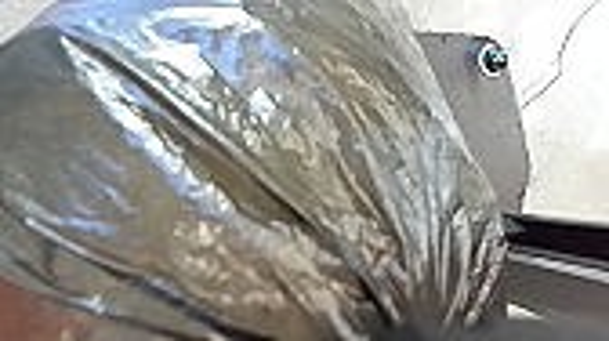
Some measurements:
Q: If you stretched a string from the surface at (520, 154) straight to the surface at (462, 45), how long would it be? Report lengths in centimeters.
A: 21.5
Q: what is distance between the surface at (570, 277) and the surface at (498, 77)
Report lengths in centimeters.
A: 45.9
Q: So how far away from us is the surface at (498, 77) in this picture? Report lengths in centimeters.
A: 56.5
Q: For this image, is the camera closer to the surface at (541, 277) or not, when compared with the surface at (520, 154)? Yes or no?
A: yes
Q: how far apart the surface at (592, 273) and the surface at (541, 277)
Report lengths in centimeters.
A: 2.6
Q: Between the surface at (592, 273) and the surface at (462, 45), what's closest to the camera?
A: surface at (592, 273)
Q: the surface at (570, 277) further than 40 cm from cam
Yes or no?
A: no
